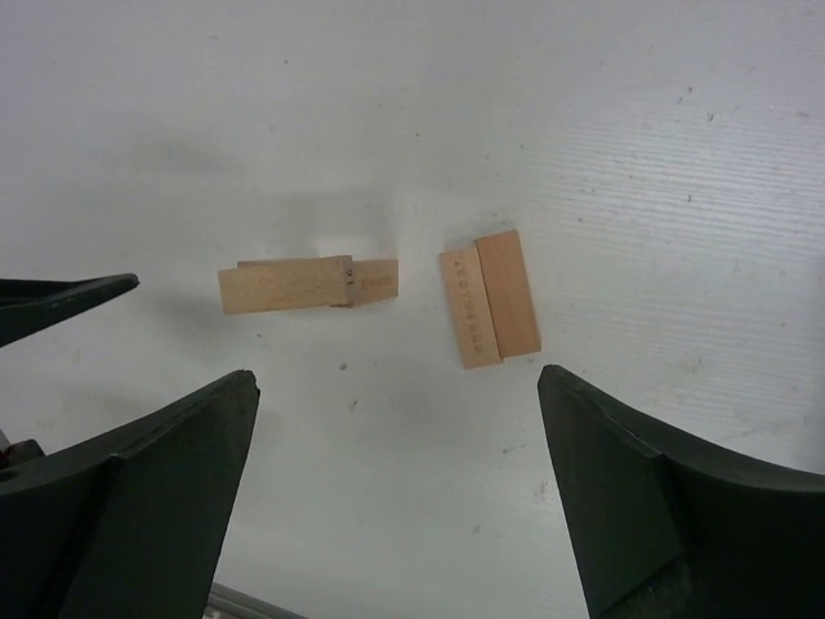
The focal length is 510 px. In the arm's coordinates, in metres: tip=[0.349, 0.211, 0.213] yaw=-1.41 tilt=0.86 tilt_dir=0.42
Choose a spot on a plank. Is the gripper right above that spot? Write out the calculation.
Plank: pixel (459, 263)
Where the gripper would land: (488, 328)
Error right in the image ≈ -0.018 m
Error up in the image ≈ 0.040 m
Image right, in the arm's axes = (cos(yaw), sin(yaw)) = (cos(-1.41), sin(-1.41)) = (0.160, -0.987)
Image up, in the arm's axes = (-sin(yaw), cos(yaw)) = (0.987, 0.160)
Move = error right × image right + error up × image up = -0.018 × (0.160, -0.987) + 0.040 × (0.987, 0.160) = (0.037, 0.024) m
Goal = tip + move = (0.349, 0.211) + (0.037, 0.024) = (0.386, 0.235) m
Length of the move = √(0.037² + 0.024²) = 0.044 m
Lined up (within 0.02 m)? 0.044 ≥ 0.02, so no
